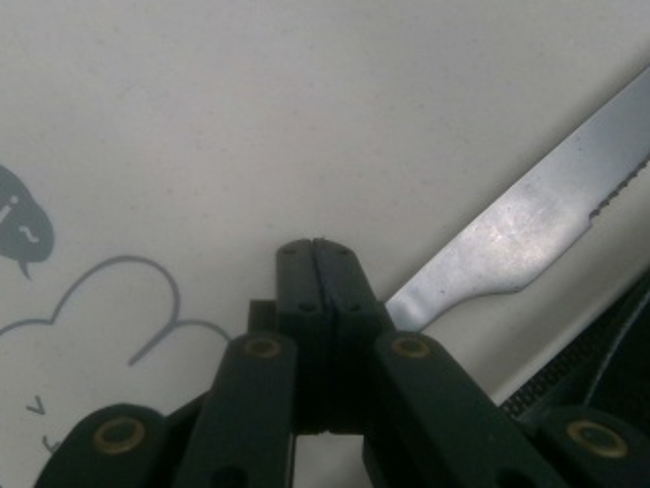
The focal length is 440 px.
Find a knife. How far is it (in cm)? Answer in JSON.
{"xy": [543, 218], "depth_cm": 10.8}
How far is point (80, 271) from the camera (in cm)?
11.4
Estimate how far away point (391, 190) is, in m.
0.11
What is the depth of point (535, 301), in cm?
10.8
